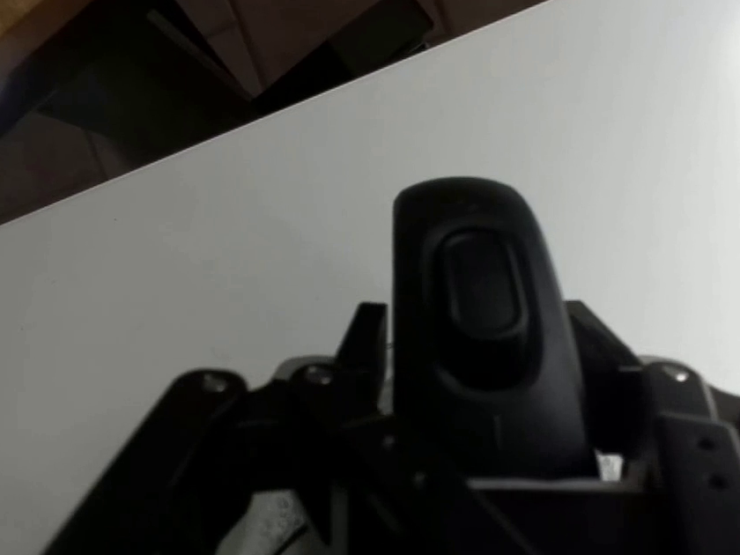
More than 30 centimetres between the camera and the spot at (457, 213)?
No.
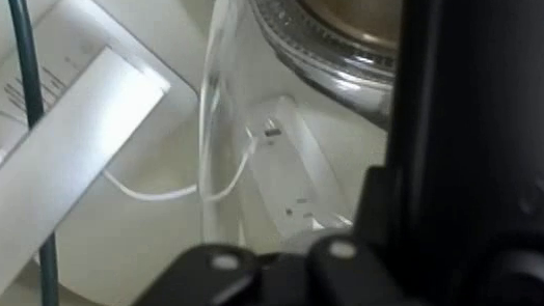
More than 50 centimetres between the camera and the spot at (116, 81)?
No.
